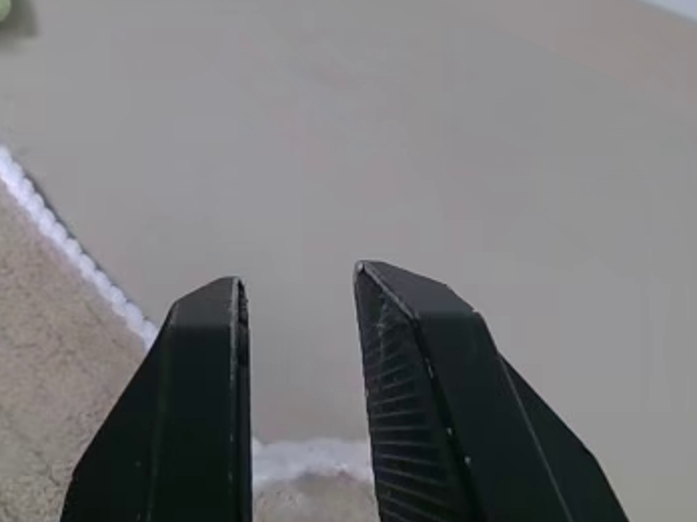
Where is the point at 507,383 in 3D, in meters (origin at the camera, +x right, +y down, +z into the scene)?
(0.014, 0.011, 0.073)

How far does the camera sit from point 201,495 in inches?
2.41

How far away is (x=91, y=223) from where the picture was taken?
0.264 m

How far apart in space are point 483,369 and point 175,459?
29 millimetres

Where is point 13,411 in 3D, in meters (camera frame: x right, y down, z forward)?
(-0.083, 0.037, 0.187)

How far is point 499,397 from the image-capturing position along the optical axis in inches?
2.82

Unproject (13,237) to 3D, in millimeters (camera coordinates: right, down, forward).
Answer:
(-110, -8, 248)

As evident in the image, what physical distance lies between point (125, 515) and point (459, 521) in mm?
26

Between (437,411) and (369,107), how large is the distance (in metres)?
0.332

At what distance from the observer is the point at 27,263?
238mm

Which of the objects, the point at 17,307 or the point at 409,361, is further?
the point at 17,307

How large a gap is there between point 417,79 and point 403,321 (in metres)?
0.368

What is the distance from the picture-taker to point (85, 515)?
61 millimetres

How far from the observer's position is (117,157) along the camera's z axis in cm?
30.4

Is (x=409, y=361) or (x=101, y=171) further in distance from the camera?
(x=101, y=171)

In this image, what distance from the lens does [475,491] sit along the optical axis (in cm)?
6.4

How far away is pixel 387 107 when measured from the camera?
1.290 feet

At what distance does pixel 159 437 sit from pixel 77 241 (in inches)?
8.05

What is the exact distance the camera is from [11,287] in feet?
0.744

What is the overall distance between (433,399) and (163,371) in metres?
0.024
